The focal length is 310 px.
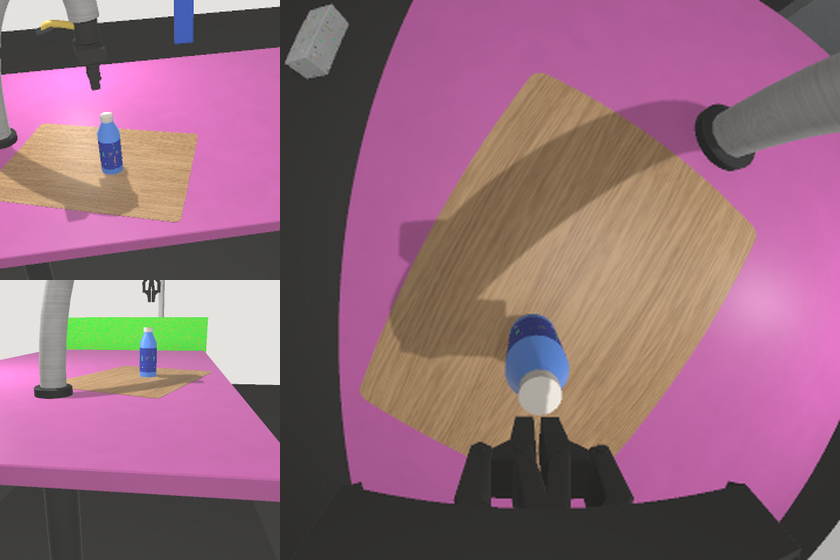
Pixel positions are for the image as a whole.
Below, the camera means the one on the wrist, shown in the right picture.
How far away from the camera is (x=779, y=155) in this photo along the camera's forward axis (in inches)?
14.49

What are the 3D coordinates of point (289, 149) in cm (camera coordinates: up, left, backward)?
(69.2, 121.3, -96.2)

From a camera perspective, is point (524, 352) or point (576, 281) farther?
point (576, 281)

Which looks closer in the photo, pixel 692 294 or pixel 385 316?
pixel 385 316

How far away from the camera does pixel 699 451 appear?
1.308ft

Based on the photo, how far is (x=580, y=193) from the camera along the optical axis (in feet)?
1.110

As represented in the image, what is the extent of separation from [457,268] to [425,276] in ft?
0.126

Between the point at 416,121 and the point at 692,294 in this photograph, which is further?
the point at 692,294

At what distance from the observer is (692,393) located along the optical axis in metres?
0.384

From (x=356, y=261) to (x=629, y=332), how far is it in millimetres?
342

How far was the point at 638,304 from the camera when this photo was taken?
359 mm

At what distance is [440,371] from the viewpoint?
0.337 metres

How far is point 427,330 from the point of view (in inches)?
13.02

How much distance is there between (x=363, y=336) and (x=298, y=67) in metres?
1.490

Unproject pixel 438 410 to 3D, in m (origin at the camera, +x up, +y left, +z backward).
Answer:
(-0.163, 0.152, -0.341)

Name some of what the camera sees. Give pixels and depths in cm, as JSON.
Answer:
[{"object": "bottle", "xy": [537, 361], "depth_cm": 22.1}]

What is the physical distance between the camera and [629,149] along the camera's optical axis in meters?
0.340

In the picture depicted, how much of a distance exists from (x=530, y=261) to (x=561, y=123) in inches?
6.52
